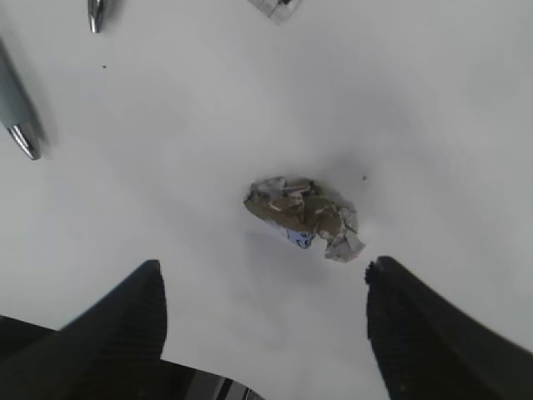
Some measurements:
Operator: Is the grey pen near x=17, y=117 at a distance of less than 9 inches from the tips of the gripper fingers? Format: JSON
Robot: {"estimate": true}
